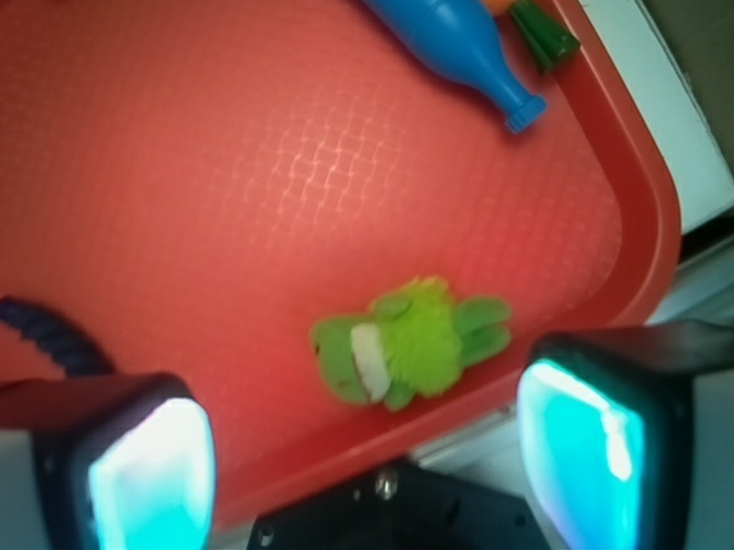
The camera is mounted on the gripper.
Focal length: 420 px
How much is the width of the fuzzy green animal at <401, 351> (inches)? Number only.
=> 1.7
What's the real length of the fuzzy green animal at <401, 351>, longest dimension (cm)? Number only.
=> 7.4
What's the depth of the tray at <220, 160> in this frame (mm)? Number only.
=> 188
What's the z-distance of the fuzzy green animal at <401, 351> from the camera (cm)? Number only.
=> 15.5
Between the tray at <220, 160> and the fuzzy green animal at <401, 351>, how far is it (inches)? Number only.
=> 4.6
